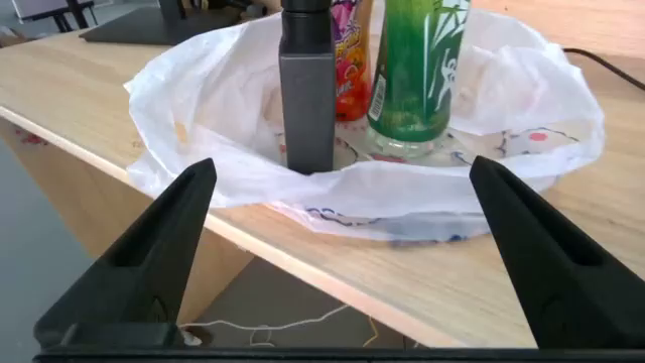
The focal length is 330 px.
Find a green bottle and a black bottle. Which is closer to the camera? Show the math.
Green bottle: pixel (424, 23), depth ≈ 21.3 cm
Black bottle: pixel (307, 55), depth ≈ 19.1 cm
Compare the depths: 19.1 < 21.3
Closer: black bottle
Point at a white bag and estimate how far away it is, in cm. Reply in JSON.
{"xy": [527, 117], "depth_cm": 25.8}
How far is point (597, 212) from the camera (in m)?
0.24
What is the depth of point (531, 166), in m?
0.20
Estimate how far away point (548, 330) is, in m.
0.08
